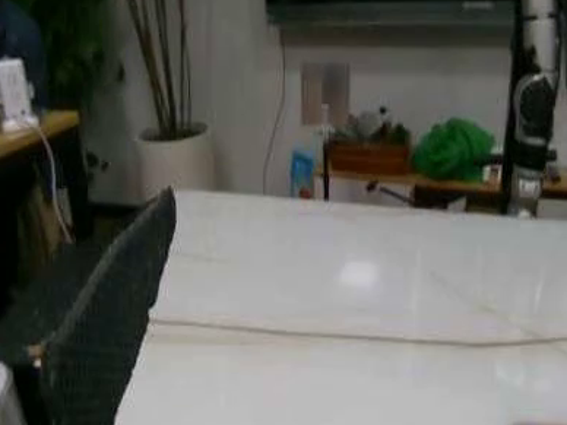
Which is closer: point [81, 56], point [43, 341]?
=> point [43, 341]
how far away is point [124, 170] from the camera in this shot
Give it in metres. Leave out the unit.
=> 2.84
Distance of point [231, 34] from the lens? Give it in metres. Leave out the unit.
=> 2.41
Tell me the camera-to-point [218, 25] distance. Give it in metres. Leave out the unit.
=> 2.43
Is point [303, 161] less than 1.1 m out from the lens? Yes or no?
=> No
